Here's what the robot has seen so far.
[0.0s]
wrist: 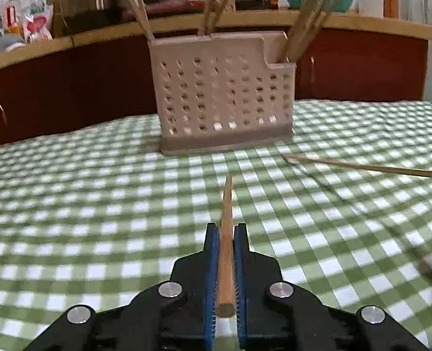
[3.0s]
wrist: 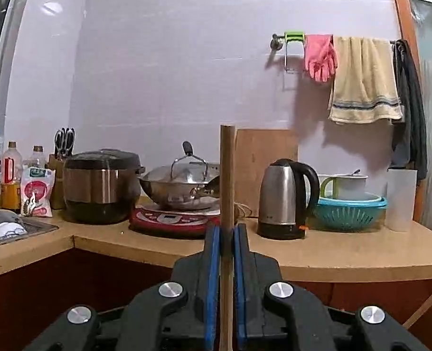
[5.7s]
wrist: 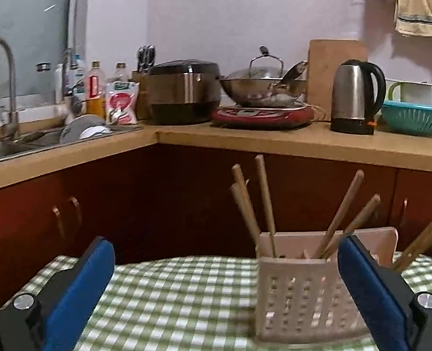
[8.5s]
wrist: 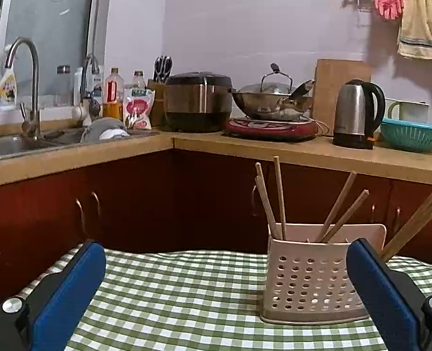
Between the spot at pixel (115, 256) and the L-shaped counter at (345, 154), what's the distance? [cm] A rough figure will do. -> 66 centimeters
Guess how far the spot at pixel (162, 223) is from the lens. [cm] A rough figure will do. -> 103 centimeters
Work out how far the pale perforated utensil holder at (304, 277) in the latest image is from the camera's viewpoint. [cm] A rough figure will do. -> 37 centimeters
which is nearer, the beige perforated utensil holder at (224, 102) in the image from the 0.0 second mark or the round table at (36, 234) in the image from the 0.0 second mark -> the round table
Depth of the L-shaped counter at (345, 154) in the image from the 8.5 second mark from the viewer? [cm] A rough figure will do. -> 78 centimeters
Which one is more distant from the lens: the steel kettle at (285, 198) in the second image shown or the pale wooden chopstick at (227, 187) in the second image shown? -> the steel kettle
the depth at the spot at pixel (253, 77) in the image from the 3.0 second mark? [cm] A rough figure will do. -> 119 centimeters
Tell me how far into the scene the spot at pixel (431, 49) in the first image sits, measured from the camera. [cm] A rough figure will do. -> 118 centimeters
